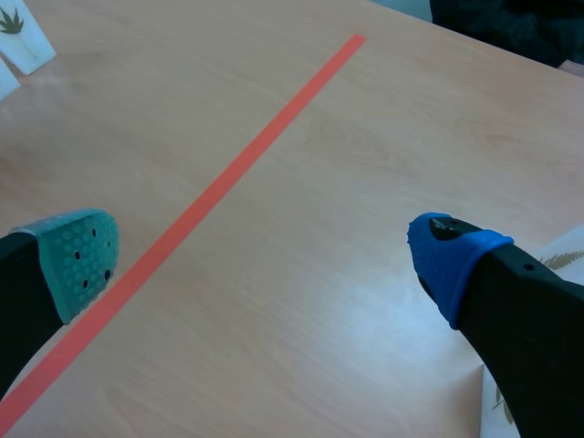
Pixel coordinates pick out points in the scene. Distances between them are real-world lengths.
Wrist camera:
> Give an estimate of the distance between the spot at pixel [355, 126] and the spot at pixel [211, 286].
about 247 mm
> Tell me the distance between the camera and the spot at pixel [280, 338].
about 297 mm
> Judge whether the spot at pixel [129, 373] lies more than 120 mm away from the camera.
yes
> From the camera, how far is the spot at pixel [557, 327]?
about 63 mm
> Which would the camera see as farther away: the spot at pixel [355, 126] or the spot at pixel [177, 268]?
the spot at pixel [355, 126]
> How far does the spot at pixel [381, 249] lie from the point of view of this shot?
about 345 mm
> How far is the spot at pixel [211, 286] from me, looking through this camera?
about 316 mm
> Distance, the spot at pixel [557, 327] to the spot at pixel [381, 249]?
about 284 mm
